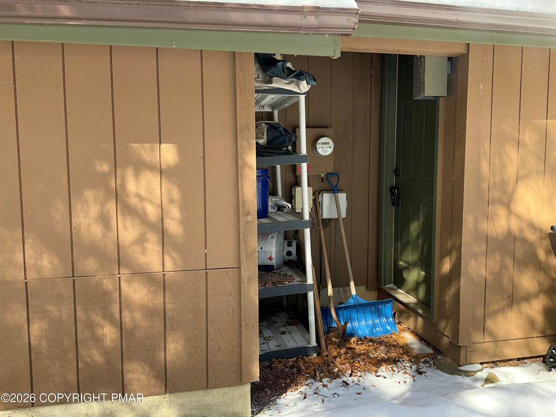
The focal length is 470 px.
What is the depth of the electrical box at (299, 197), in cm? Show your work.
Edges: (300, 185), (300, 213)
Actual span ≈ 23.8 cm
Span in the image = 213 - 185 = 28 px
Distance from the camera = focal length · actual span / span in the image = 470 · 23.8 / 28 = 399.5 cm
